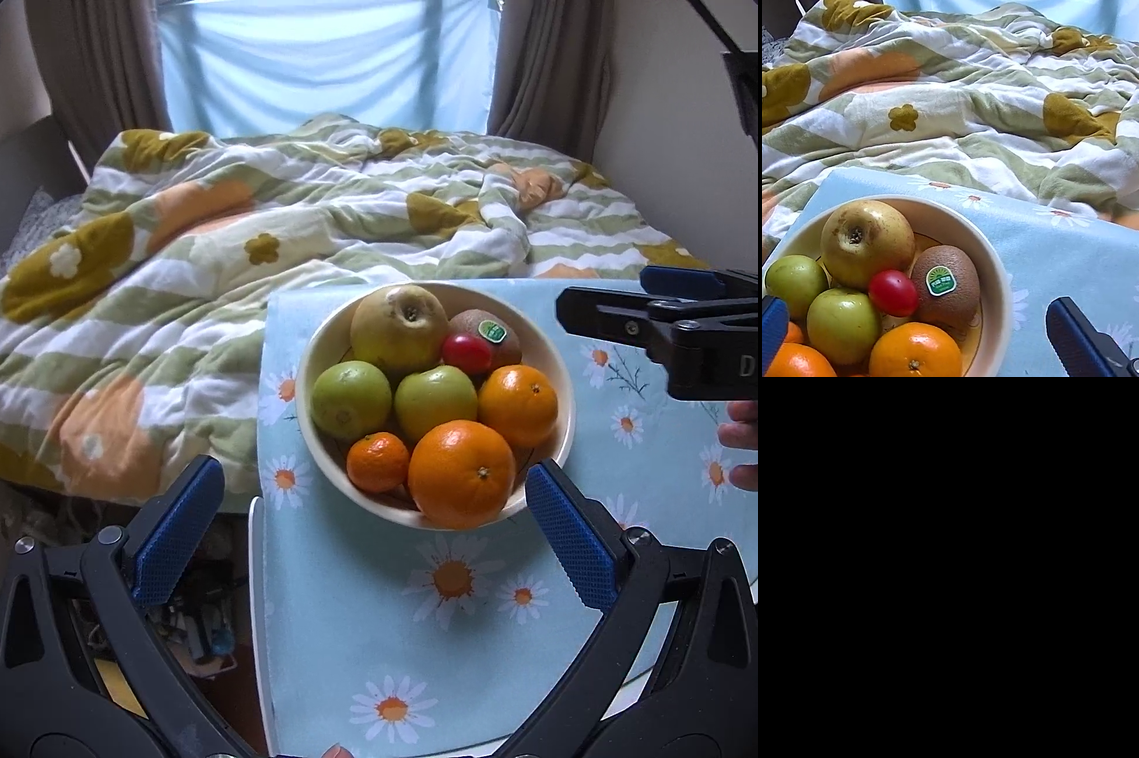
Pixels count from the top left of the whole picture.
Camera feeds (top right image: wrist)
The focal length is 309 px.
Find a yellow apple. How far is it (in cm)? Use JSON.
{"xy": [866, 243], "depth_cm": 20.6}
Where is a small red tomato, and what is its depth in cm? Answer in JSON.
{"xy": [893, 292], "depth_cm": 19.4}
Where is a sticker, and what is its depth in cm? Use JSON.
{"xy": [947, 285], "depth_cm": 19.7}
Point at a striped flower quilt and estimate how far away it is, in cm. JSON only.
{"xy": [965, 107], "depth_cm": 61.3}
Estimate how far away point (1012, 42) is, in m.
0.780
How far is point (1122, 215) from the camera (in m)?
0.418
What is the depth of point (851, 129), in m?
0.661
